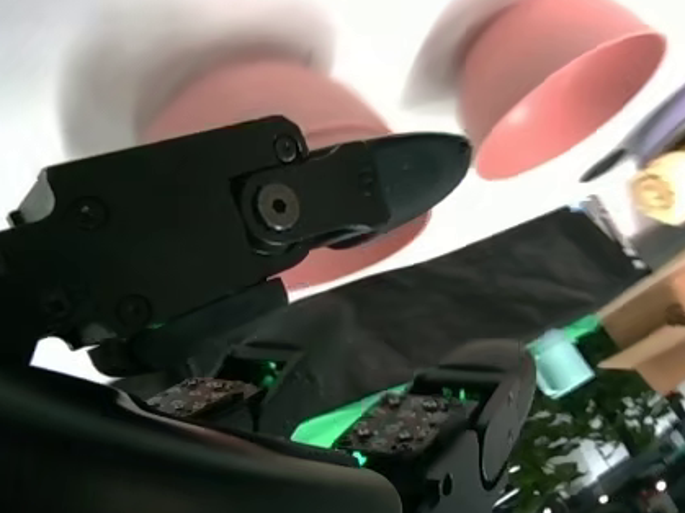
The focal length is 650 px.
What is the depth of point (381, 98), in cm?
35.2
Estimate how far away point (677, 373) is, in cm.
200.3
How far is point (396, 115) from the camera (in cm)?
37.6
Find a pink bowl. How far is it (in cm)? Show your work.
Pixel: (561, 59)
Opposite edges: (464, 127), (632, 15)
Size in the image = √((632 - 464)² + (127 - 15)²) = 202 px
Actual size ≈ 9.4 cm
Depth = focal length · actual size / size in the image = 650 · 9.4 / 202 = 30.2 cm
